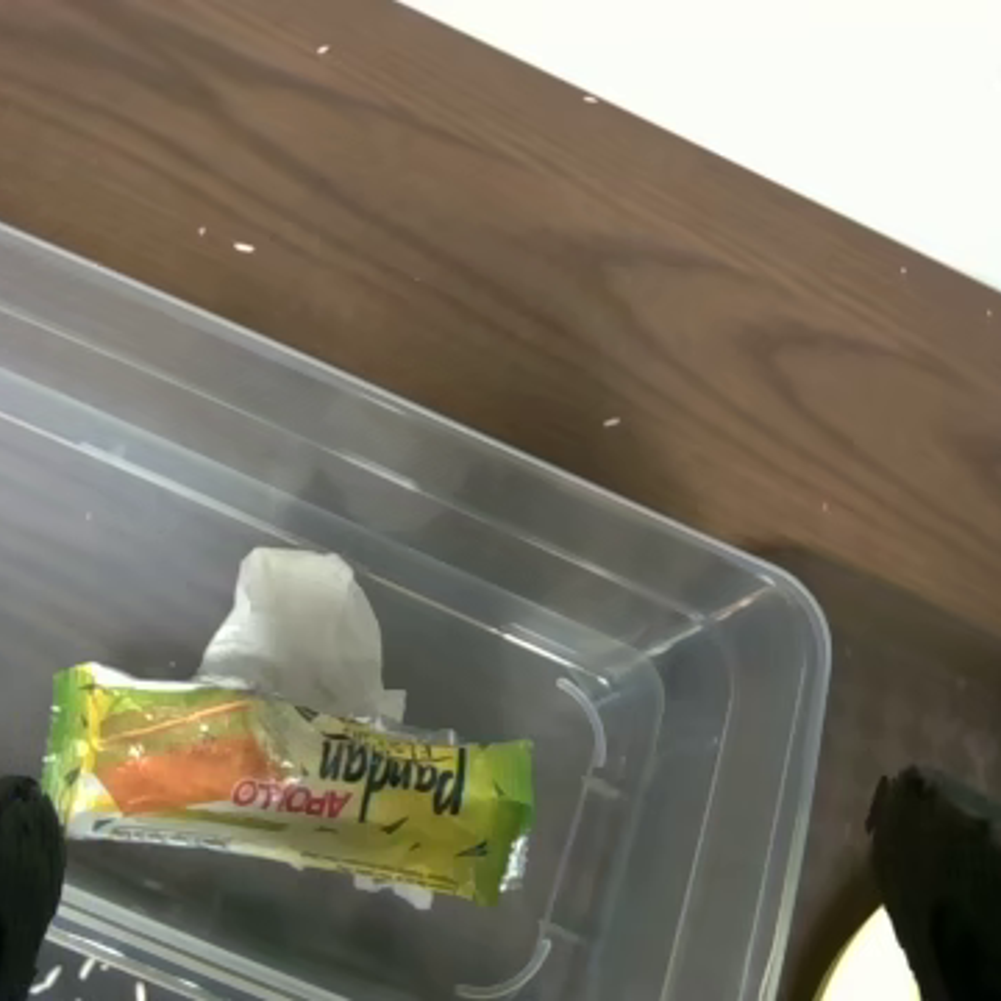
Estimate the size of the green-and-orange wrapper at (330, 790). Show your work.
Actual span ≈ 13.1 cm
Edges: (49, 745), (530, 822)
Apparent span = √((530 - 49)² + (822 - 745)²) = 487 px
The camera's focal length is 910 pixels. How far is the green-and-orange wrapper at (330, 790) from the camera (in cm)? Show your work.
Distance = focal length × actual span / apparent span = 910 × 13.1 / 487 = 24.5 cm
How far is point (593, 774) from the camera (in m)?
0.30
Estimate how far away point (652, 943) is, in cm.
24.2
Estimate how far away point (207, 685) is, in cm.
25.1
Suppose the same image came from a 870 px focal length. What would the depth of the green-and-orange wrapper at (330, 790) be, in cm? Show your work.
Distance = focal length × actual span / apparent span = 870 × 13.1 / 487 = 23.4 cm
